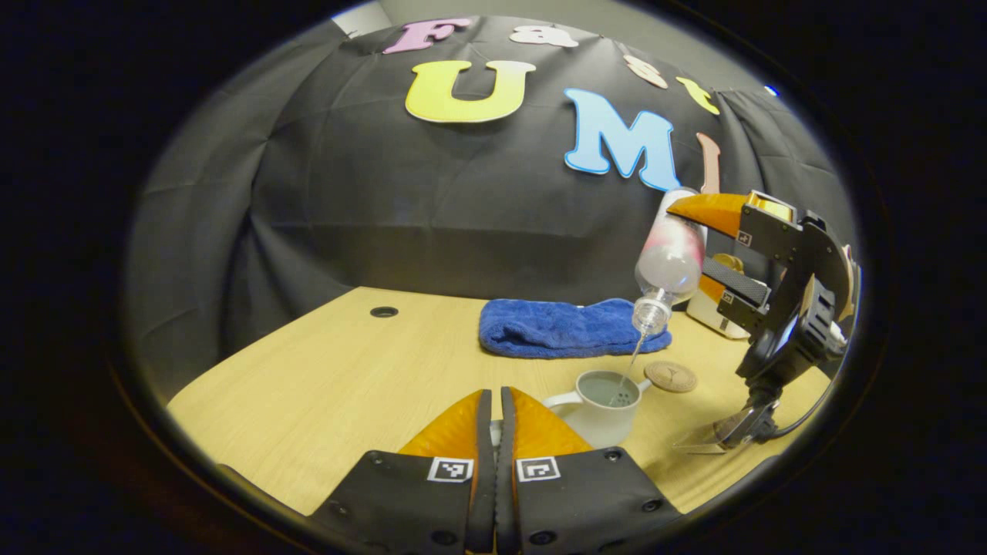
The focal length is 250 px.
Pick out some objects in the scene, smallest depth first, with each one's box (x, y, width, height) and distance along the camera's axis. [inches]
1. white mug: [543, 370, 109, 79]; 6.3 in
2. round wooden coaster: [644, 361, 54, 31]; 11.2 in
3. blue towel: [480, 298, 192, 60]; 14.4 in
4. blue letter M: [564, 89, 116, 101]; 19.5 in

